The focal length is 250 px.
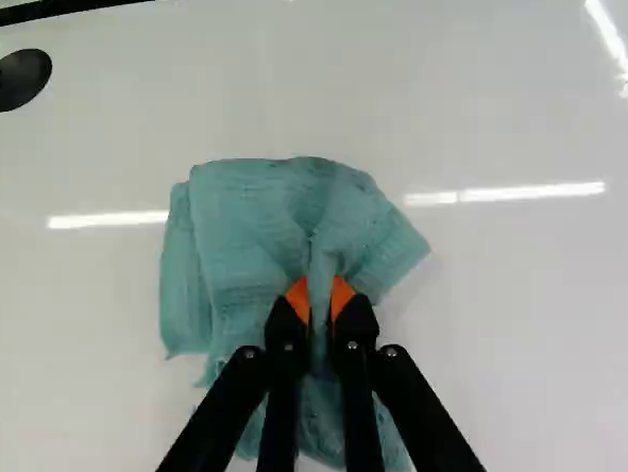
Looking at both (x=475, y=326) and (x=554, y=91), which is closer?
(x=475, y=326)

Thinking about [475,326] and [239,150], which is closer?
[475,326]

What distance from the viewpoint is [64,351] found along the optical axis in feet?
0.64

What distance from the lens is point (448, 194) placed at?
235 mm

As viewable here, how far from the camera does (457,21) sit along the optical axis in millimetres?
291

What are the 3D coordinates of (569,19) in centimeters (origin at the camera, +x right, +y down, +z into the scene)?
(30.6, -26.0, 29.2)

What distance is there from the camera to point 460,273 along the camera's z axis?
0.21 metres

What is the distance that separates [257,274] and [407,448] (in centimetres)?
12.4

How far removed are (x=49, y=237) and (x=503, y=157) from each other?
0.42 m

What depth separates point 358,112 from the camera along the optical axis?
26.0cm

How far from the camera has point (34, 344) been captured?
0.20 m

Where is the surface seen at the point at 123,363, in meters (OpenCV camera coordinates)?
(-0.148, 0.099, 0.193)

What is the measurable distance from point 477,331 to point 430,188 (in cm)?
12.9

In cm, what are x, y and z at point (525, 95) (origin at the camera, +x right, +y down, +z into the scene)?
(22.1, -14.7, 26.3)

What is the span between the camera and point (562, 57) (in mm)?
276

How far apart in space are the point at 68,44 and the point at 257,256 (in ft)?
1.15

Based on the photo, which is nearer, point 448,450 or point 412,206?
point 448,450

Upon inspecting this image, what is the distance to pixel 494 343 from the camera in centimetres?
19.8

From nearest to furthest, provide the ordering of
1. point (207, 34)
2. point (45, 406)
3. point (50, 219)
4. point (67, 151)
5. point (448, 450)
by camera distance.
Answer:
point (448, 450) → point (45, 406) → point (50, 219) → point (67, 151) → point (207, 34)

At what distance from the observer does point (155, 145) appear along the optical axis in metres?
0.25

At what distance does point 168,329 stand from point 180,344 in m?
0.01

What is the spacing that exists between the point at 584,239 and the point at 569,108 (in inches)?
5.61

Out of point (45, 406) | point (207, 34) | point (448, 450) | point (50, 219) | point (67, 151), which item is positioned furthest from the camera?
point (207, 34)
